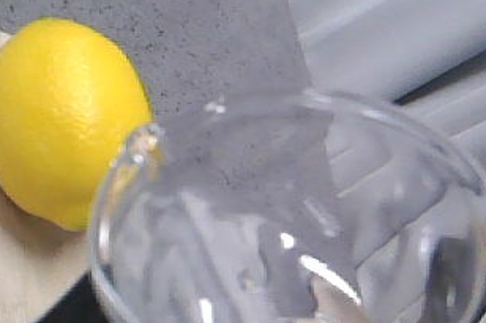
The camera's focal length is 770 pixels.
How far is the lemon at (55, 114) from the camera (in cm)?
30.0
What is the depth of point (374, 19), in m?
0.688
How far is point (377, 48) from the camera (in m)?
0.678
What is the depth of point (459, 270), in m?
0.104
